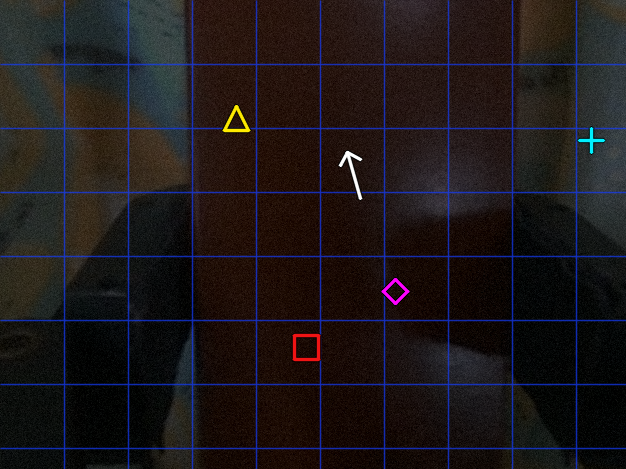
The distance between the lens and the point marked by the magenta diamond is 9 cm.
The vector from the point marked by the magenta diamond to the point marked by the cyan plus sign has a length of 5 cm.
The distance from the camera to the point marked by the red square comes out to 9 cm.
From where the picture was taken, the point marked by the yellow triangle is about 8 cm away.
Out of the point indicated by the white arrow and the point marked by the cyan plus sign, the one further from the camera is the point marked by the cyan plus sign.
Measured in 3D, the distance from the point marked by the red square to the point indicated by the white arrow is 3 cm.
